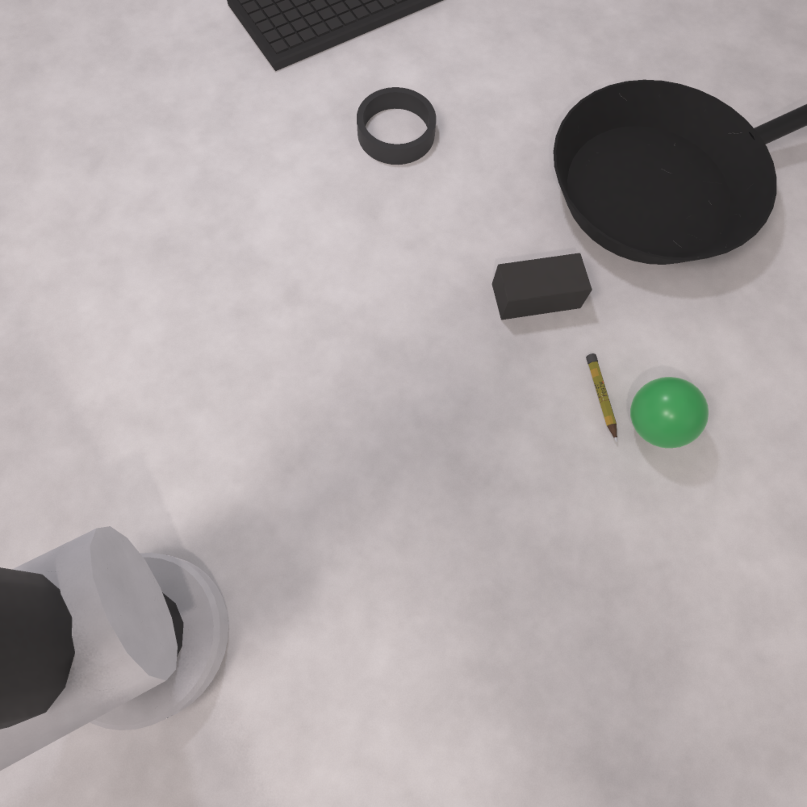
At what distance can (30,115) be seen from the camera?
0.692m

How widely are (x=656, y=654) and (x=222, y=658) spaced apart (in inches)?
14.63

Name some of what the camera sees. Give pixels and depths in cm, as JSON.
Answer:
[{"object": "box", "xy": [541, 286], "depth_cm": 58.6}, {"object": "ball", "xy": [669, 412], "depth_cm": 52.0}]

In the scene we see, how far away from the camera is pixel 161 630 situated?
379 mm

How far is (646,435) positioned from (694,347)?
13.6cm

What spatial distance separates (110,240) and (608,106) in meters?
0.580

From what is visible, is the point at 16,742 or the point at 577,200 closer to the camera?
the point at 16,742

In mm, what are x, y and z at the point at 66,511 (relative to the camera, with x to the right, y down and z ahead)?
(-308, 99, 540)

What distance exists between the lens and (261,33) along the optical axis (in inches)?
28.57

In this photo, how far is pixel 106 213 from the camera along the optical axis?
0.649 m

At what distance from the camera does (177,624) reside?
46.3 centimetres

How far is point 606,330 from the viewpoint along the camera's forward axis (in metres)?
0.616

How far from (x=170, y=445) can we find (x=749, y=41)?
0.861 m

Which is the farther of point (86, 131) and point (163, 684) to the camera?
point (86, 131)

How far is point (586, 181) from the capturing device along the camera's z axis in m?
0.674

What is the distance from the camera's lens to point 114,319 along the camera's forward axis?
0.606 m

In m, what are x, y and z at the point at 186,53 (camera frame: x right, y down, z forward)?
(-0.269, -0.433, 0.730)

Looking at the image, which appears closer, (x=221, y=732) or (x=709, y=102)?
(x=221, y=732)
